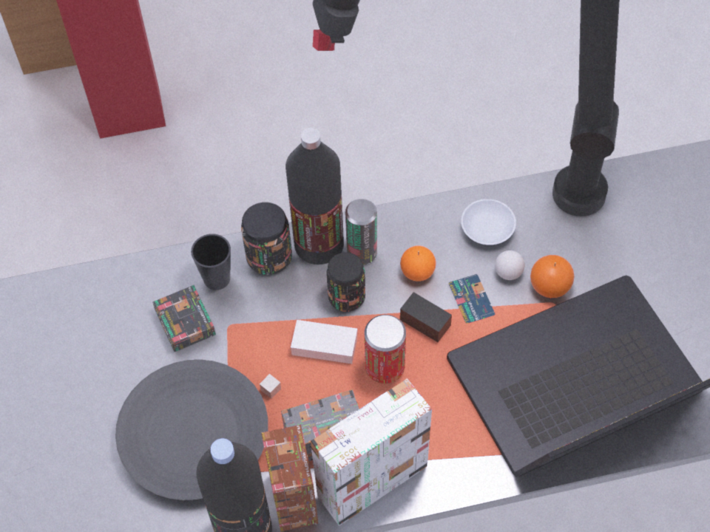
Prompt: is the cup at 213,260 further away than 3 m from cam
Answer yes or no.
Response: no

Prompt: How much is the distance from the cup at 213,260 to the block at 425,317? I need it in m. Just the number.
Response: 0.38

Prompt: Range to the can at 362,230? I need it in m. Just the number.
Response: 2.08

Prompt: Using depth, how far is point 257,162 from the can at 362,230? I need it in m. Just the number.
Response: 1.32

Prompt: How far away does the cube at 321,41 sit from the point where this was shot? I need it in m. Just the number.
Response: 2.02

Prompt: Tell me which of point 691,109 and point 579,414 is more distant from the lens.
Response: point 691,109

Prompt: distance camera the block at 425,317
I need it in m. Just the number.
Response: 2.08

